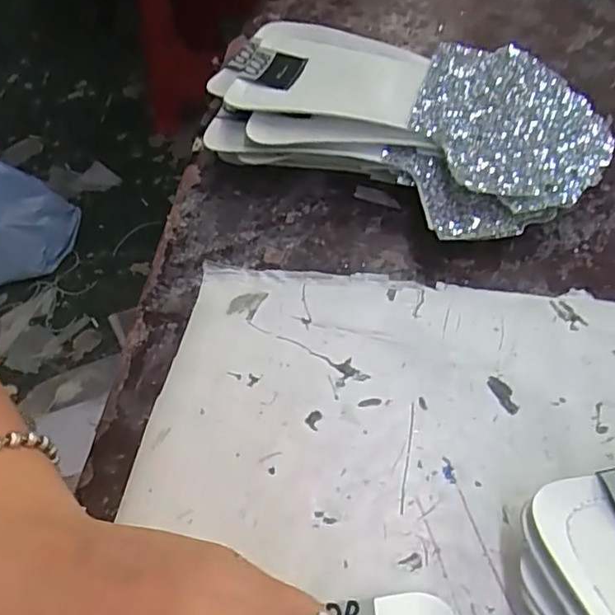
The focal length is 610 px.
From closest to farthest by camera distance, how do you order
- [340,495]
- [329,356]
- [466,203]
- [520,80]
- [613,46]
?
[340,495], [329,356], [466,203], [520,80], [613,46]

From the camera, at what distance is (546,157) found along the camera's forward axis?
31.0 centimetres

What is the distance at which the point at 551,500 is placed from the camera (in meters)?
0.189

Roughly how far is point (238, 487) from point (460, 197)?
0.572ft

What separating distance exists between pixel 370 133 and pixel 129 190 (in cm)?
120.0

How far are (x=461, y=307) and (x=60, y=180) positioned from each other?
1366 millimetres

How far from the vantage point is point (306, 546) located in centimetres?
21.0

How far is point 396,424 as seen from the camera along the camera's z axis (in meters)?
0.235

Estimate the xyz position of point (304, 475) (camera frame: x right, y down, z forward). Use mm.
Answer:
(-1, 62, 225)

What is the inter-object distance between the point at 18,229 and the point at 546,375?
3.937 feet

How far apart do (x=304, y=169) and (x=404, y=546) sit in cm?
21.6

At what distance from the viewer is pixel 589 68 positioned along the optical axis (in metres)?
0.409

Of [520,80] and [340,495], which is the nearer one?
[340,495]

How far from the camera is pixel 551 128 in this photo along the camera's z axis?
323 millimetres

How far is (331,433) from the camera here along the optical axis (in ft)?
0.770

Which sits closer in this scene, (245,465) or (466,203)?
(245,465)

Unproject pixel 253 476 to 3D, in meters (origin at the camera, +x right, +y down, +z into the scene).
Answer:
(-0.020, 0.062, 0.225)

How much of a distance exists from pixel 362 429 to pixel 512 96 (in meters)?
0.209

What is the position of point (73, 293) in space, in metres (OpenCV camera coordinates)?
(-0.470, -0.029, 1.231)

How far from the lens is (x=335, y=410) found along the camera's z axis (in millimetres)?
240

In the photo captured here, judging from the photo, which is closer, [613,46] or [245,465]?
[245,465]

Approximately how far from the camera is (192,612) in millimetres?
148

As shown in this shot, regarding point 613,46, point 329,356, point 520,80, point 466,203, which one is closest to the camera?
point 329,356
